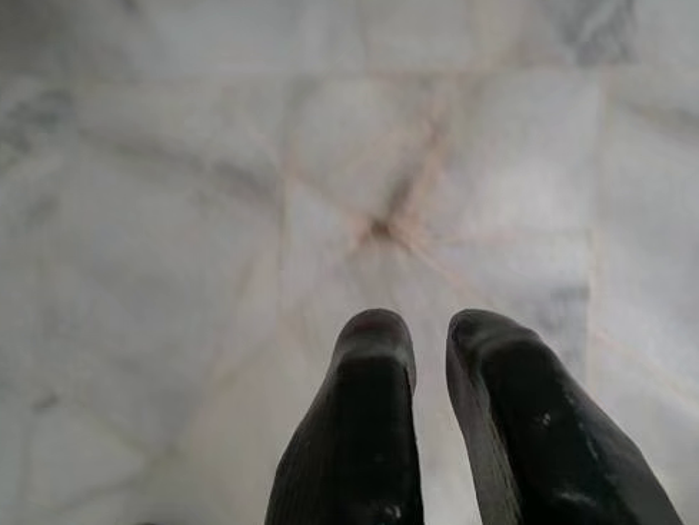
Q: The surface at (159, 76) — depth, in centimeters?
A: Approximately 85.6 cm
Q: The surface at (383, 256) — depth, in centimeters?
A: Approximately 72.3 cm
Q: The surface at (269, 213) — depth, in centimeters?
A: Approximately 75.9 cm
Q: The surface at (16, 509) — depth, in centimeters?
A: Approximately 68.7 cm
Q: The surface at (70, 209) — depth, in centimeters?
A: Approximately 81.8 cm
